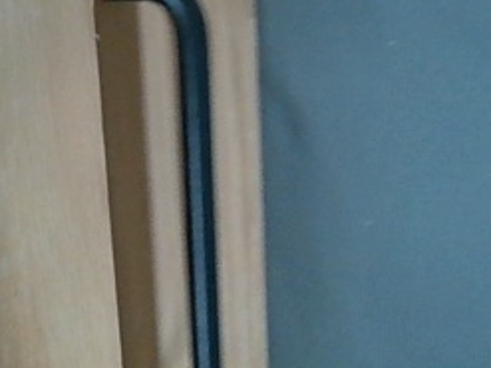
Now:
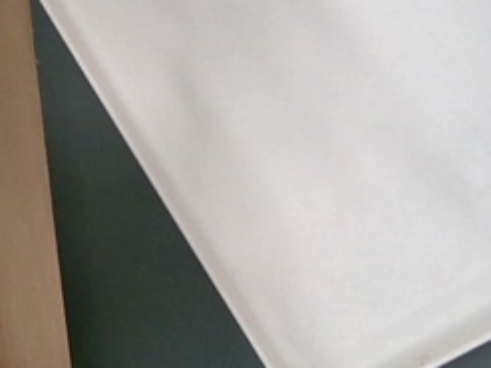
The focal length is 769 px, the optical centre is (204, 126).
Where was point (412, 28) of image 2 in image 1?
out of view
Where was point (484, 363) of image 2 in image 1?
out of view
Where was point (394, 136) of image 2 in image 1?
out of view
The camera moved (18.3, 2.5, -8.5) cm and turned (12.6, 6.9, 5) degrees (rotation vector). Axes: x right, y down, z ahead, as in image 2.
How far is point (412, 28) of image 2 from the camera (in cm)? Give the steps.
Match in image 1: out of view, so can't triangulate
Depth ≈ 34.9 cm
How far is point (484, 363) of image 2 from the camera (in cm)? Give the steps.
Match in image 1: out of view, so can't triangulate
Depth ≈ 35.1 cm
